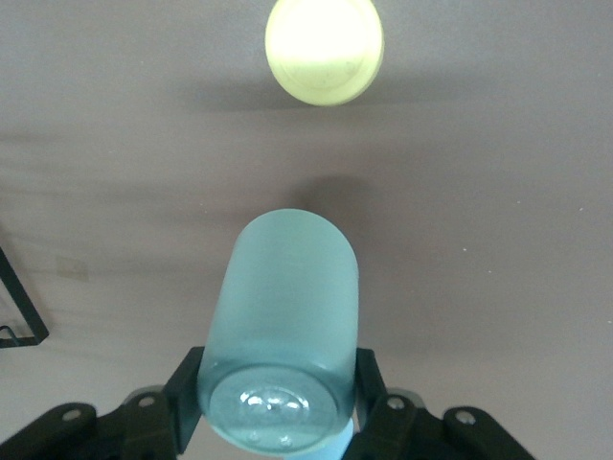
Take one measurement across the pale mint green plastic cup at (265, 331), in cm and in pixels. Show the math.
Actual span ≈ 5.7 cm
Opposite edges: (210, 328), (356, 336)
Span in pixels = sqrt((356 - 210)^2 + (336 - 328)^2) = 146 px
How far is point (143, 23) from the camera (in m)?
0.252
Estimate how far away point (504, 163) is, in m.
0.275
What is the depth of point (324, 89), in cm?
18.5
